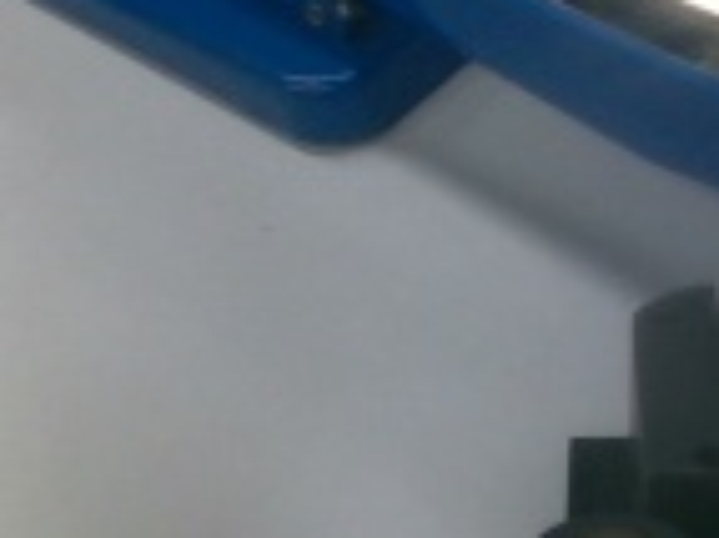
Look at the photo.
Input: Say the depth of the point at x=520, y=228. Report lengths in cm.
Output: 14.4 cm
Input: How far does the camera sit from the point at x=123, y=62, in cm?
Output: 18.1 cm
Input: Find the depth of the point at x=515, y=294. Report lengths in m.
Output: 0.138 m
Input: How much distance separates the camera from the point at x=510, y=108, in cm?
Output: 15.8 cm
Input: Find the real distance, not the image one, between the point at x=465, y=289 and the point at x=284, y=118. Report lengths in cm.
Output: 3.9 cm
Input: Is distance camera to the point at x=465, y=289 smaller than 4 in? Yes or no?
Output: no
